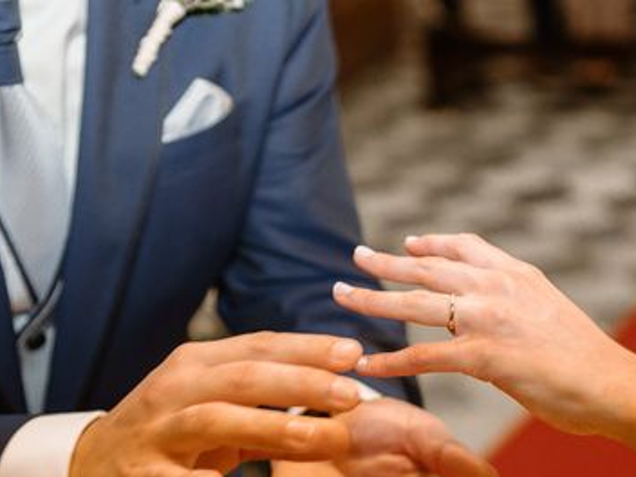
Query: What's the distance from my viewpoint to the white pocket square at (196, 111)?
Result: 157.5 centimeters
